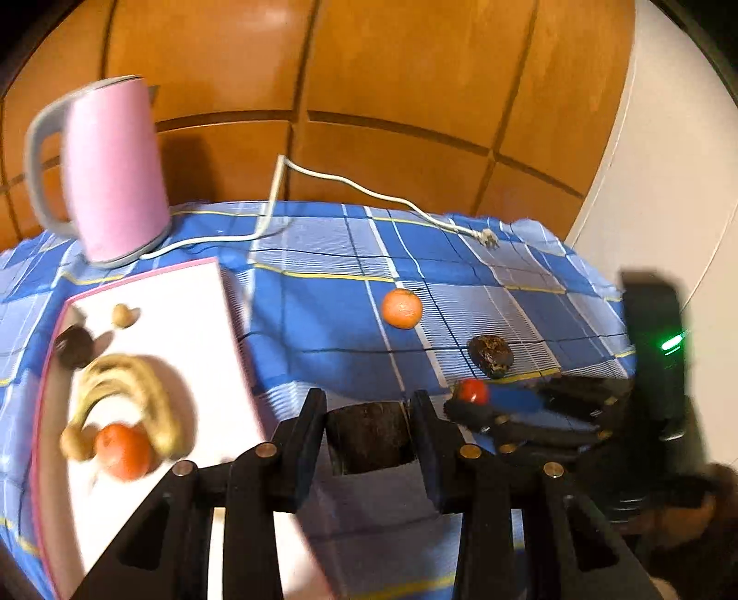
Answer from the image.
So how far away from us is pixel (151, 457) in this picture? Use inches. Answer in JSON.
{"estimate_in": 4.9}

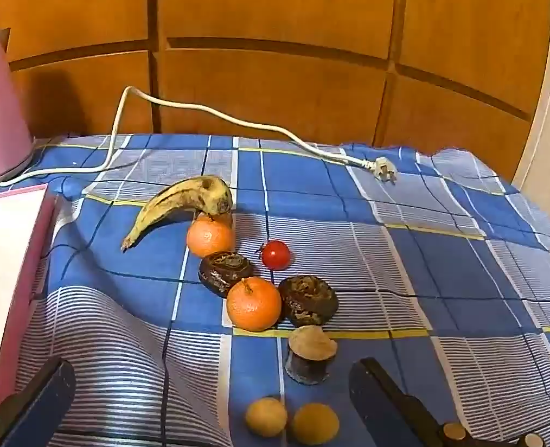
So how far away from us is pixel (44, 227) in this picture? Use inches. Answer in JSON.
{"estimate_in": 10.4}

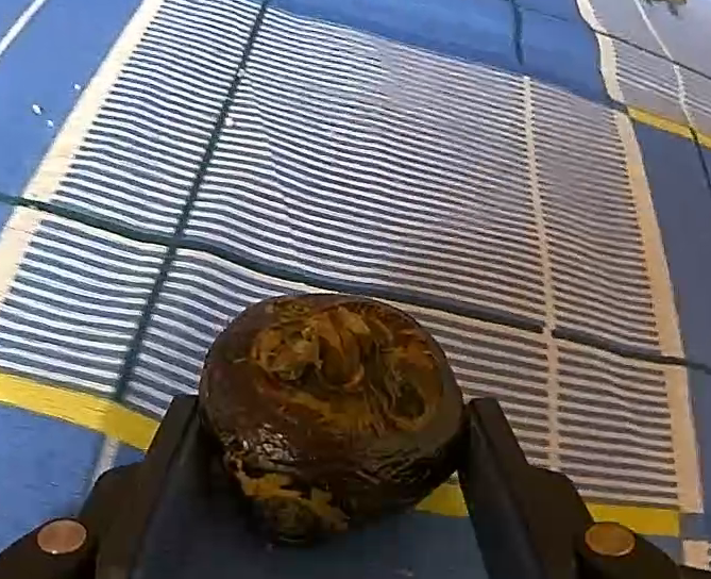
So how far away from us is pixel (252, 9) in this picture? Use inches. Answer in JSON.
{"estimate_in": 8.1}

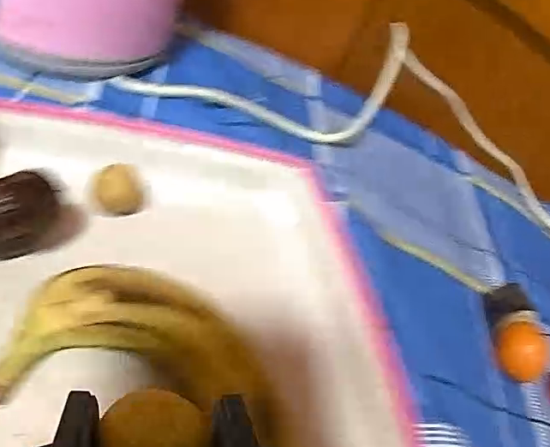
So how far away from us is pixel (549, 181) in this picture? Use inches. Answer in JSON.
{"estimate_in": 23.9}

